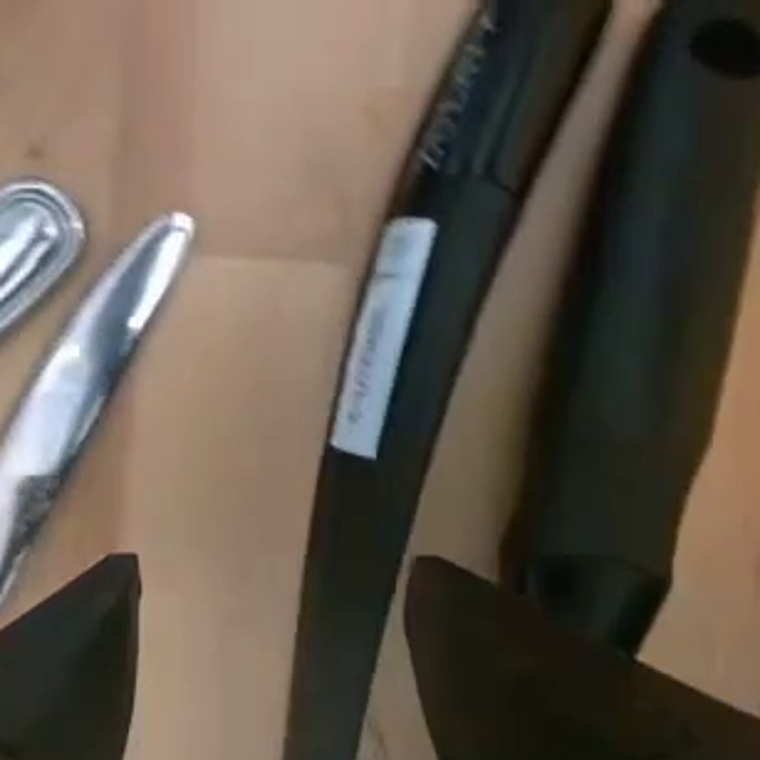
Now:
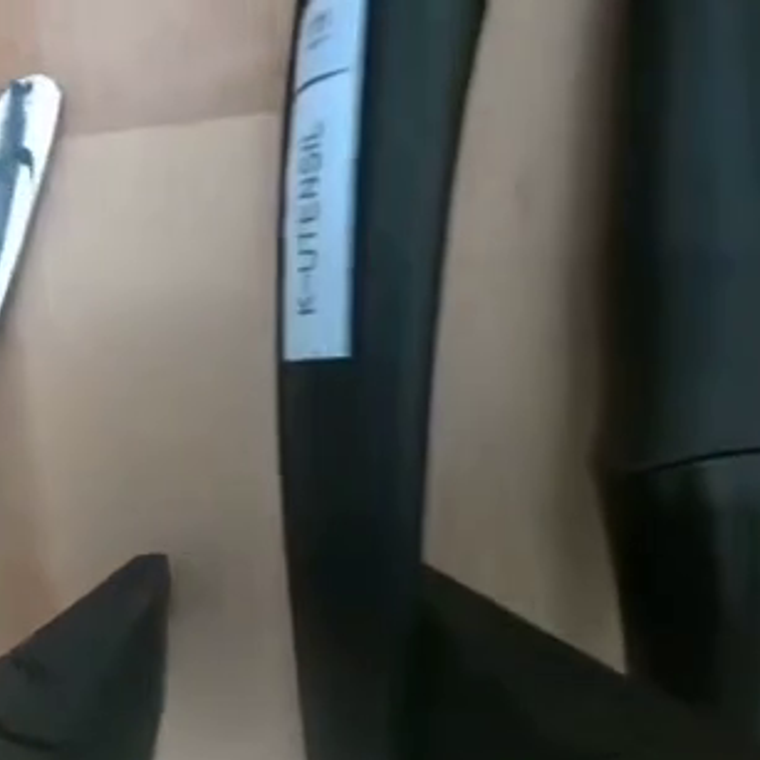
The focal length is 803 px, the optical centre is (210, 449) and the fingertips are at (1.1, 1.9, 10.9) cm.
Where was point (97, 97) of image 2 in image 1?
[221, 233]
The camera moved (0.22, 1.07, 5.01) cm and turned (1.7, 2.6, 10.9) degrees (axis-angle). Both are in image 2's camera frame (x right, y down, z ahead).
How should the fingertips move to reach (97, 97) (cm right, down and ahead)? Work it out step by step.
In image 1: (221, 233)
Lens distortion: small
Corrected for the turn = (221, 233) rotated by (-1.7, -2.6, -10.9) degrees = (146, 263)
Disparity in y = 263 − 97 = 166 px
Pixels from centre = 263 − 449 = -186 px
Depth = (focal length × move down − pixels from centre × move ahead) / disparity = (803 × 1.07 − (-186) × 5.01) / 166 = (859.21 − (-931.86)) / 166 = 1791.07 / 166 = 10.8 cm
Right of the camera = (x − centre x) × depth / focal length = (97 − 210) × 10.8 / 803 = -1.5 cm
Down from the camera = (y − centre y) × depth / focal length = (97 − 449) × 10.8 / 803 = -4.7 cm
From the fingertips = (right, down, depth) − fingertips = (-1.5, -4.7, 10.8) − (1.1, 1.9, 10.9) = (-2.6, -6.6, -0.1) cm
Is that point where the fingertips would close? no
